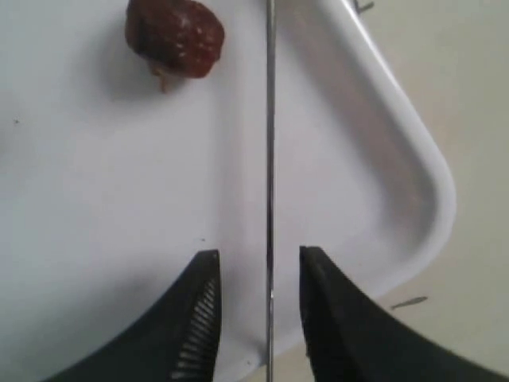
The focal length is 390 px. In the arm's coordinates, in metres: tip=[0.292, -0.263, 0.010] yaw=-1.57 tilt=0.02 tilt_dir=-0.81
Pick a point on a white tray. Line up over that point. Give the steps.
White tray: pixel (126, 178)
Going straight down, the gripper lands at: (256, 243)
Gap right in the image ≈ -0.044 m
Gap up in the image ≈ 0.024 m
Image right, in the arm's axes = (cos(yaw), sin(yaw)) = (cos(-1.57), sin(-1.57)) = (0.001, -1.000)
Image up, in the arm's axes = (-sin(yaw), cos(yaw)) = (1.000, 0.001)
Move = gap right × image right + gap up × image up = -0.044 × (0.001, -1.000) + 0.024 × (1.000, 0.001) = (0.024, 0.044) m
Target = tip + move = (0.292, -0.263) + (0.024, 0.044) = (0.316, -0.219) m
Distance to move = √(0.024² + 0.044²) = 0.050 m
Lined up before the move (within 0.02 m)? 0.050 ≥ 0.02, so no
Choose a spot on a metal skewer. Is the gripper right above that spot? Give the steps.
Metal skewer: pixel (269, 328)
Going straight down, the gripper lands at: (256, 243)
Gap right in the image ≈ 0.005 m
Gap up in the image ≈ -0.034 m
Image right, in the arm's axes = (cos(yaw), sin(yaw)) = (cos(-1.57), sin(-1.57)) = (0.001, -1.000)
Image up, in the arm's axes = (-sin(yaw), cos(yaw)) = (1.000, 0.001)
Move = gap right × image right + gap up × image up = 0.005 × (0.001, -1.000) + (-0.034) × (1.000, 0.001) = (-0.034, -0.005) m
Target = tip + move = (0.292, -0.263) + (-0.034, -0.005) = (0.258, -0.268) m
Distance to move = √((-0.034)² + (-0.005)²) = 0.034 m
Lined up (within 0.02 m)? 0.034 ≥ 0.02, so no
